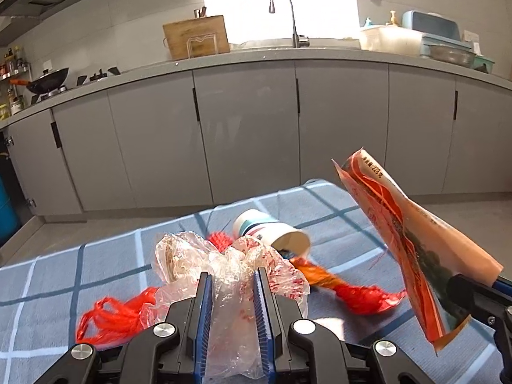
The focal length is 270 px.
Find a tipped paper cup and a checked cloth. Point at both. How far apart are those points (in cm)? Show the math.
Tipped paper cup: pixel (271, 231), depth ≈ 30.0 cm
Checked cloth: pixel (12, 317), depth ≈ 27.8 cm
Difference across the image ≈ 38.6 cm
Depth difference = 30.0 - 27.8 = 2.2 cm
Total distance = √(difference across the image² + depth difference²) = √(38.6² + 2.2²) = 38.7 cm
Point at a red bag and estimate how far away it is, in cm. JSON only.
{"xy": [114, 315], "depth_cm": 25.1}
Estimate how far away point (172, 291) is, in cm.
13.4
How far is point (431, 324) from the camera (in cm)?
11.1
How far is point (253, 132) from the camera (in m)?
1.134
